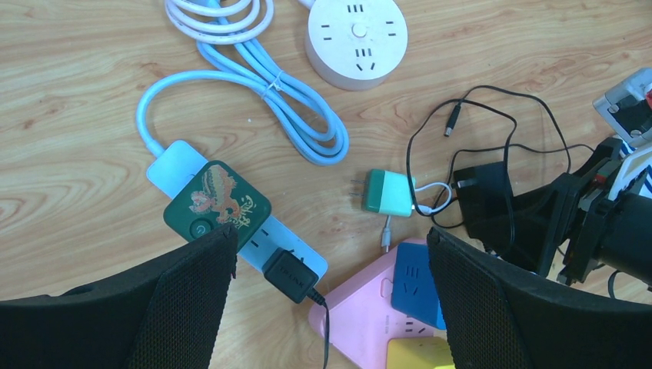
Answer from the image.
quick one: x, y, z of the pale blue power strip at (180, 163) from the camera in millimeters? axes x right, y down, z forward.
[-129, -21, 281]
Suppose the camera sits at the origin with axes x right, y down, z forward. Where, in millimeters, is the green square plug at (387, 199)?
[52, 11, 312]
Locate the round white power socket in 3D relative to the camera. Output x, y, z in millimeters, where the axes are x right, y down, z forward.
[24, -147, 319]
